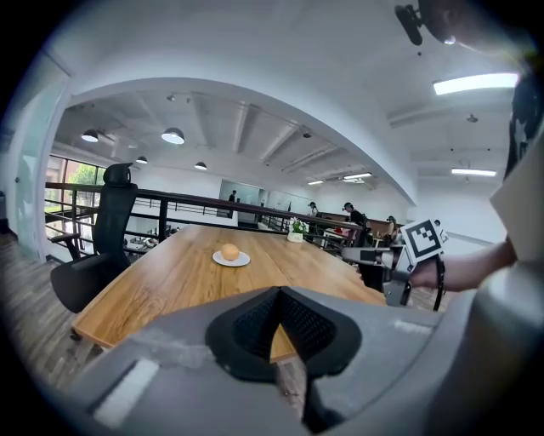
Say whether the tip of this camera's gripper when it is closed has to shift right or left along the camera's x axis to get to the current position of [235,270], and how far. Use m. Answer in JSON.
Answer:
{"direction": "left", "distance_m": 0.145}

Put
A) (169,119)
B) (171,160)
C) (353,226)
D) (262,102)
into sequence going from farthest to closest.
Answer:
(171,160)
(169,119)
(353,226)
(262,102)

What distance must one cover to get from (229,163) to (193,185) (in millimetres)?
1935

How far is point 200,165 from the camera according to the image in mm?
4863

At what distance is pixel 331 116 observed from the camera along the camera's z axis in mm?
1333

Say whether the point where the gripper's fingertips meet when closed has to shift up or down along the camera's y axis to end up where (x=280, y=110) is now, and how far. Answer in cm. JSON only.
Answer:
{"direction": "up", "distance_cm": 130.7}

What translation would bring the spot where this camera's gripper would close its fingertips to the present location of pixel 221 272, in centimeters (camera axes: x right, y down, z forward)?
(-18.3, 12.7, 28.6)

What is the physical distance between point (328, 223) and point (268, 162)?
523.0 centimetres

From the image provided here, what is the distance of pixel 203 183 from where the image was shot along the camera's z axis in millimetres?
5196

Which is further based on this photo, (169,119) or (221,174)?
(221,174)

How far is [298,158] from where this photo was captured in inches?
195.69

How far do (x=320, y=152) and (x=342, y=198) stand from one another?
92.79 inches

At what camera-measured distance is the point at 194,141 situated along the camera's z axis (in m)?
4.626

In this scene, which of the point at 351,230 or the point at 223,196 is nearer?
the point at 351,230

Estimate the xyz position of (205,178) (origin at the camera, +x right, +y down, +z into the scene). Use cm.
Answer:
(-305.7, -183.3, 520.4)

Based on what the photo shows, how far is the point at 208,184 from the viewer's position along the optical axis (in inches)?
207.87

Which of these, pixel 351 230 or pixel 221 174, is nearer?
pixel 351 230

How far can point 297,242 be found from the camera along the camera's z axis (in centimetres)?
102.5

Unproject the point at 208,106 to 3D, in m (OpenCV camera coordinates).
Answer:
(-1.873, -3.246, 2.758)

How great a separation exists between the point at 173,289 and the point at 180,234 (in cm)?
49.8

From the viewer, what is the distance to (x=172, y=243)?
50.5cm

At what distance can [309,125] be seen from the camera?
1.387 meters

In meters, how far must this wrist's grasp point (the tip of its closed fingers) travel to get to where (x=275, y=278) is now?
0.361

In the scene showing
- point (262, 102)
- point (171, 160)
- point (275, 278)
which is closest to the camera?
point (275, 278)

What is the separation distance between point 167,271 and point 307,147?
15.924ft

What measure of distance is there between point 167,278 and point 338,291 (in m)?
0.555

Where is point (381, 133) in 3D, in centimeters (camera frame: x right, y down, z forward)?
(220.9, -176.9, 187.2)
